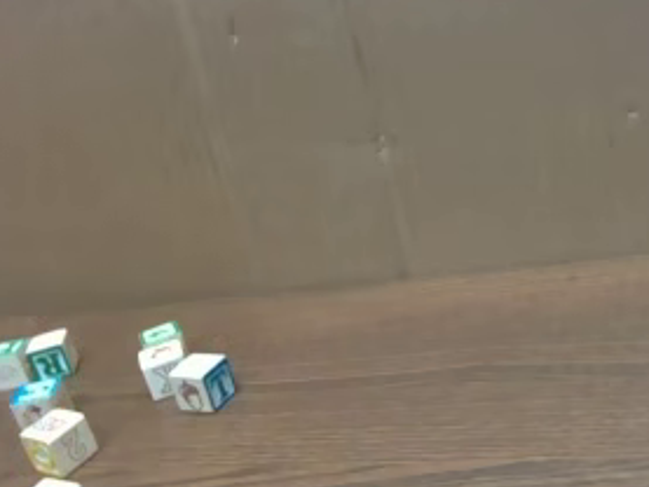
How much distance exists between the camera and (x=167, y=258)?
728 millimetres

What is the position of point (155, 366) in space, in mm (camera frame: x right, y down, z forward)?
(-117, 87, 538)

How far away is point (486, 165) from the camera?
23.43 inches

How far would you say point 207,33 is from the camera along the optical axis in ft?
2.056

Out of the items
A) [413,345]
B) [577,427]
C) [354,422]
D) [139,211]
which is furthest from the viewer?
[139,211]

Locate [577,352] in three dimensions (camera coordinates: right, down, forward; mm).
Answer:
(163, 70, 475)

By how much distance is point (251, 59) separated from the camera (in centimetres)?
62.3

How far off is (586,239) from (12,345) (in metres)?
0.471

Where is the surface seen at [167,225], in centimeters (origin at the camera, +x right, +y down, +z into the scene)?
(-14.2, -1.5, 71.4)

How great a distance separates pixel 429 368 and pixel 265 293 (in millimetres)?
233

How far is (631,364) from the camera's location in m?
0.445

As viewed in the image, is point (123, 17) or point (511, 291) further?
point (123, 17)

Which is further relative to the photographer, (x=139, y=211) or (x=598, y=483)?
(x=139, y=211)

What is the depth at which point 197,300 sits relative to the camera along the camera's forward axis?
72.7 cm

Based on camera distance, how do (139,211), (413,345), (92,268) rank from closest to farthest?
(413,345) → (139,211) → (92,268)

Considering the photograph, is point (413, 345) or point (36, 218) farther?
point (36, 218)

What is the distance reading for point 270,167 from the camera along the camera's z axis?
65.3 centimetres

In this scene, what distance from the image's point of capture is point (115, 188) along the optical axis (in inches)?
28.26

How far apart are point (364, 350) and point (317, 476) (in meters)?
0.144

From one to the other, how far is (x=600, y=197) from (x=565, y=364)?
0.171 m

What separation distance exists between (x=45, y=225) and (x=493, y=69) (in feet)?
1.505

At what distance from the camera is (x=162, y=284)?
74.1cm

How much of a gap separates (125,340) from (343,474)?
1.044 feet
